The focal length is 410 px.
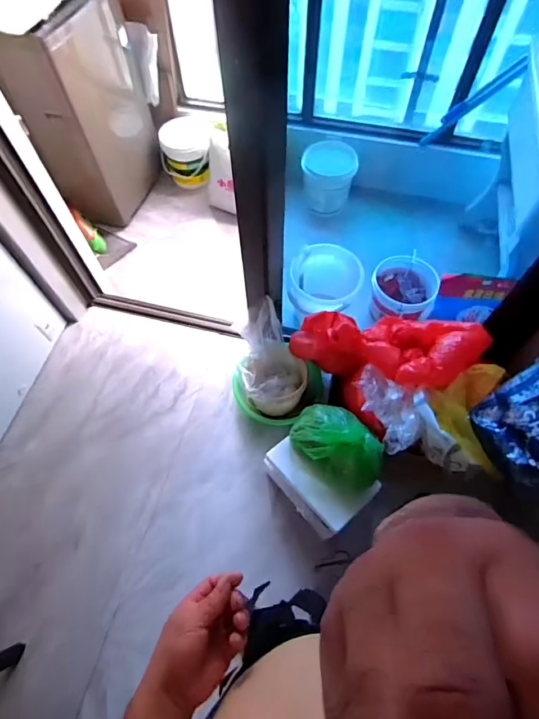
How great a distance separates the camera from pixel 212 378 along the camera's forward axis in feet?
5.418

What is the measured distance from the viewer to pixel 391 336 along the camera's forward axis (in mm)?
1316

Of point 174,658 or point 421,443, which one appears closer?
point 174,658

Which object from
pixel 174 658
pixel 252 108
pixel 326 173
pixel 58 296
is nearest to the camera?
pixel 174 658

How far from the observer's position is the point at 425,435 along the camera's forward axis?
1.242m

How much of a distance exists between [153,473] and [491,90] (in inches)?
78.50

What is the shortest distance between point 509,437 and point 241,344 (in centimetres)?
102.3

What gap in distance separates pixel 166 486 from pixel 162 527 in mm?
138

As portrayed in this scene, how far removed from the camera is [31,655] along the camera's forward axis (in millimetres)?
1258

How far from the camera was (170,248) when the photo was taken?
2021 millimetres

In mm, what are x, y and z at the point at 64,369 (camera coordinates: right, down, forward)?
(-846, 41, 1673)

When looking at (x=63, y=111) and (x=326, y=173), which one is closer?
(x=63, y=111)

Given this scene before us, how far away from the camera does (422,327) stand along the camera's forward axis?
51.55 inches

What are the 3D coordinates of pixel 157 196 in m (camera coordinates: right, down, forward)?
(-0.603, -0.875, 2.177)

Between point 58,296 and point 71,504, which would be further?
point 58,296

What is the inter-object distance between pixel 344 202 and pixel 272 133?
3.788 ft

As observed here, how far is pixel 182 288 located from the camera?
199.9 centimetres

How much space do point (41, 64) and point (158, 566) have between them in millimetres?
1776

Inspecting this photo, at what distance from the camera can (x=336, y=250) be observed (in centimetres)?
162.5

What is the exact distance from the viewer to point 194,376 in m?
1.664

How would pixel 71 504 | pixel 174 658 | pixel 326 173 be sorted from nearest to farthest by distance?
pixel 174 658, pixel 71 504, pixel 326 173

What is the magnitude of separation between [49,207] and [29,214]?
0.081 m

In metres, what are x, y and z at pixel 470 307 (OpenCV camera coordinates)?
(0.750, -0.194, 1.512)
